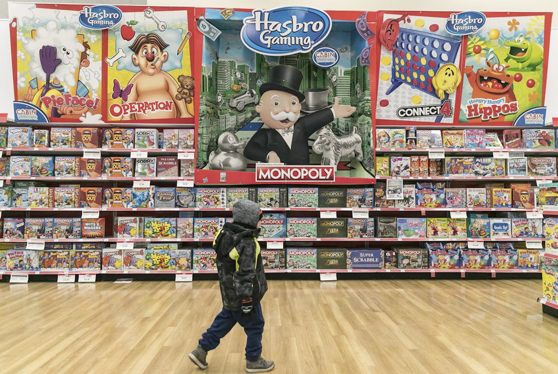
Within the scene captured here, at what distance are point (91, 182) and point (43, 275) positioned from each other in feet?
4.73

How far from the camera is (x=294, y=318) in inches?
139

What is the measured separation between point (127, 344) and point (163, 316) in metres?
0.70

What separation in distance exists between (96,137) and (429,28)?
493 centimetres

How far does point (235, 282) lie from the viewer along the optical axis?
2268 millimetres

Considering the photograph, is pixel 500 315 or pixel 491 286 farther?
pixel 491 286

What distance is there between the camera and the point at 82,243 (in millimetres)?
5180

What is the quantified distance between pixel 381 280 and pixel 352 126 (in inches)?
88.5

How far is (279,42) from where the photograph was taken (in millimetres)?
4969

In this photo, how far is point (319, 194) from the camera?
514 centimetres

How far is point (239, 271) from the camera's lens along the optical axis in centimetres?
228

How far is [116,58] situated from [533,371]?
5651 millimetres

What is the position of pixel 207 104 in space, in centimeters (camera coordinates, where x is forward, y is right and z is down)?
(510, -101, -115)

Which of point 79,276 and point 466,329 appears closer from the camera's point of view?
point 466,329

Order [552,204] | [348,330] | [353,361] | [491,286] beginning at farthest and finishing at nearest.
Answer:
[491,286] → [552,204] → [348,330] → [353,361]

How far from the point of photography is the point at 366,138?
5102 mm

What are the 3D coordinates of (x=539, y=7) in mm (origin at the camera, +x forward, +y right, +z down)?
(5871, 4200, -2891)

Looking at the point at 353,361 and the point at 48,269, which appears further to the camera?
the point at 48,269

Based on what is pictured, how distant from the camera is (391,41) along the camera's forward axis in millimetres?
5113

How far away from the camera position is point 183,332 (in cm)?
315

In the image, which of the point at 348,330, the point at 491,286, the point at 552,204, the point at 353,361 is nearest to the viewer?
the point at 353,361

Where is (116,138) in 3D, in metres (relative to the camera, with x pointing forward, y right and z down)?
(5.10, -2.28, -0.67)

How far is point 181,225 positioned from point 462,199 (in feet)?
13.1
